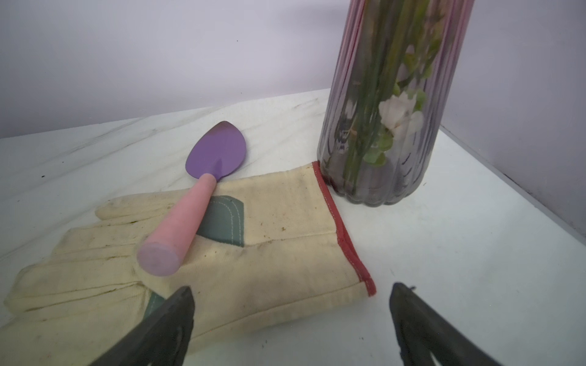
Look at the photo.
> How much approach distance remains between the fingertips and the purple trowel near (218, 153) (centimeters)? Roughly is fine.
18
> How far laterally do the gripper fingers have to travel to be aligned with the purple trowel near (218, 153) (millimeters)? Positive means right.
-91
